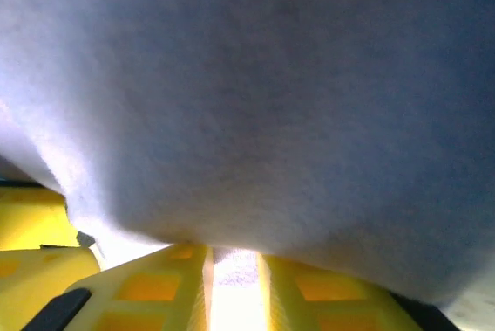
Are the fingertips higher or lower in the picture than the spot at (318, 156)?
Lower

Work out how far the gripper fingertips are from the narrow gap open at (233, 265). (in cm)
1.2

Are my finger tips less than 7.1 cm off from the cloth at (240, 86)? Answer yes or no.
Yes

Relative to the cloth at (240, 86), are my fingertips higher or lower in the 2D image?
Lower

